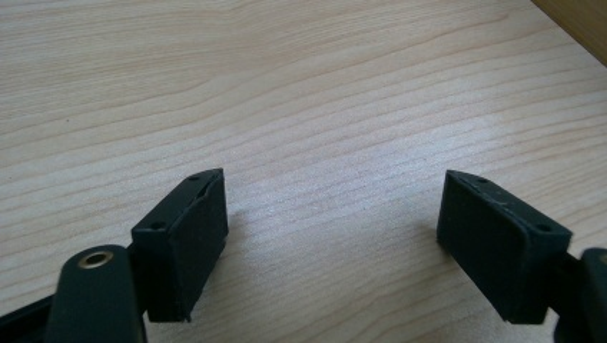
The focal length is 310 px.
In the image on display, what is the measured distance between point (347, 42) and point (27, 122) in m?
0.146

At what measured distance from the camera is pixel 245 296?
9.6cm

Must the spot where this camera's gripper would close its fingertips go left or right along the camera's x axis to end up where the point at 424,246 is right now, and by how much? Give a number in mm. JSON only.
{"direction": "right", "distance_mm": 30}

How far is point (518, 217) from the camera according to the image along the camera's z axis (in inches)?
2.40

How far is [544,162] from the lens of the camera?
118 millimetres

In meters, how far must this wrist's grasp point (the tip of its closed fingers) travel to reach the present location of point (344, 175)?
0.009

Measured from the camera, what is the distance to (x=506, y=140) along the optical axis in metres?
0.124

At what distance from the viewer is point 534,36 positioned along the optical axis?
0.156m

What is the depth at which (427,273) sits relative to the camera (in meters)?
0.098

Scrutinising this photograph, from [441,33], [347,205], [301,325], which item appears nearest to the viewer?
[301,325]

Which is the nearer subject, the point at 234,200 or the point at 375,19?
the point at 234,200

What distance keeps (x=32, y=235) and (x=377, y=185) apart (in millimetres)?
122

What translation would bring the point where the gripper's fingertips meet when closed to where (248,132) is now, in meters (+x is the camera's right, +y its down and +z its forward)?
(-0.032, -0.024, 0.014)

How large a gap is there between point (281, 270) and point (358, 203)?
0.117ft

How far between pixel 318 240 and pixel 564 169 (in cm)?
9.8

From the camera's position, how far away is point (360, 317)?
92 mm

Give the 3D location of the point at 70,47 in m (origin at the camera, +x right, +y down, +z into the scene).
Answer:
(-0.115, -0.061, 0.152)

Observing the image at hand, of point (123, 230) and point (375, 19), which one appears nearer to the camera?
point (123, 230)

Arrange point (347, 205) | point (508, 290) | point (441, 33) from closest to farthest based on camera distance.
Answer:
1. point (508, 290)
2. point (347, 205)
3. point (441, 33)

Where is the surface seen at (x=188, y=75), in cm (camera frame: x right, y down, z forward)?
(-5.3, -4.5, 14.3)

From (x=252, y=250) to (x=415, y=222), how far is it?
0.056m

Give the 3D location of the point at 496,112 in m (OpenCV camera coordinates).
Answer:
(0.082, -0.026, 0.132)

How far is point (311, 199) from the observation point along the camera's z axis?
11.2 cm

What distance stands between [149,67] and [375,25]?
11.4 centimetres

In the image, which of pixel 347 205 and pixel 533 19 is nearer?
pixel 347 205

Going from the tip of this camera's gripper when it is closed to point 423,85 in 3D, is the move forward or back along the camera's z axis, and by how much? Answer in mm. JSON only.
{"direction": "forward", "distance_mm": 27}

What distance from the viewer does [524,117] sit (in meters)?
0.130
